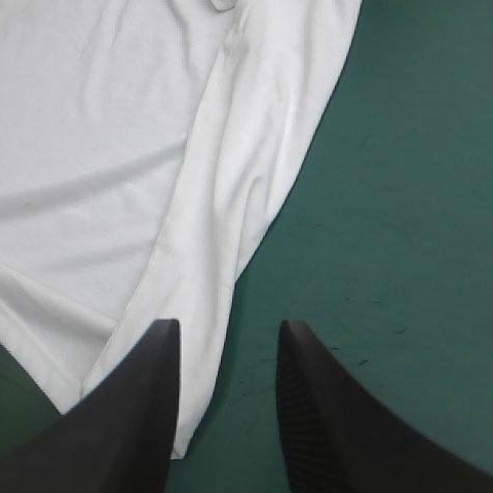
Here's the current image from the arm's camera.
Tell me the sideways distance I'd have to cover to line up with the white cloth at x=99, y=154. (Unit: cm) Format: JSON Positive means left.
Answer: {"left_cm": 10.8}
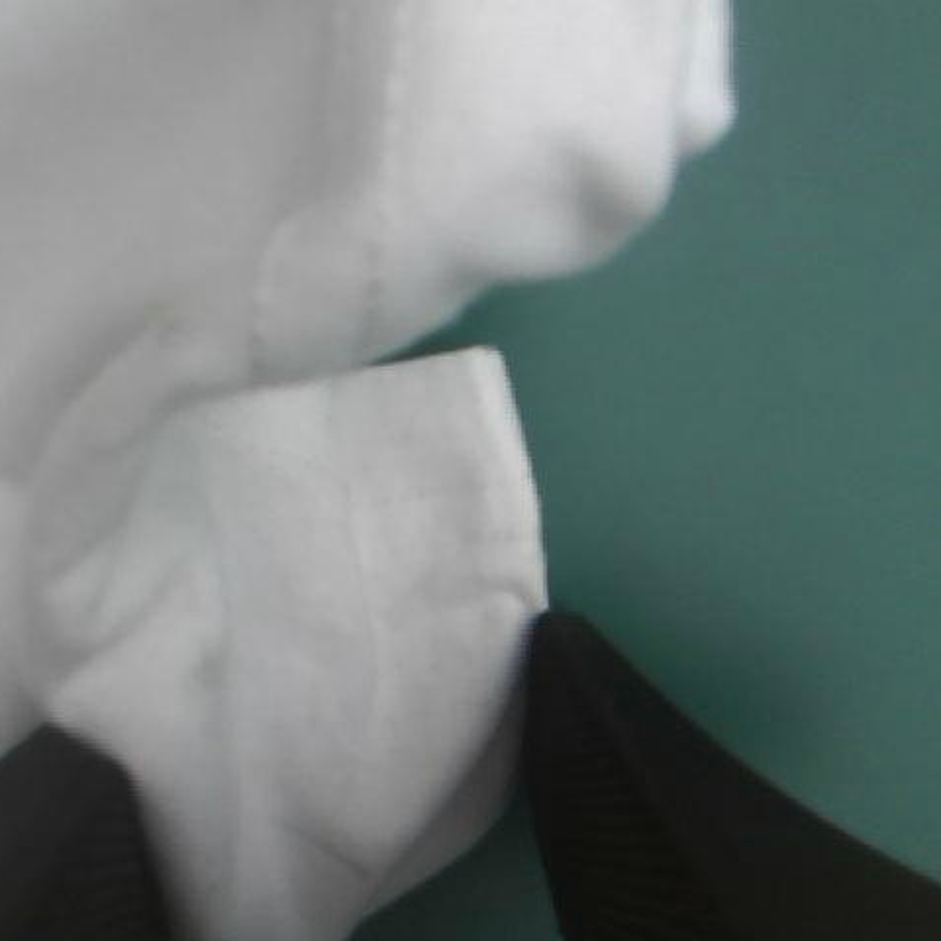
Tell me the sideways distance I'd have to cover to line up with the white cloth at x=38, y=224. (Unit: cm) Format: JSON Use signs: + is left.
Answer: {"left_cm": 4.4}
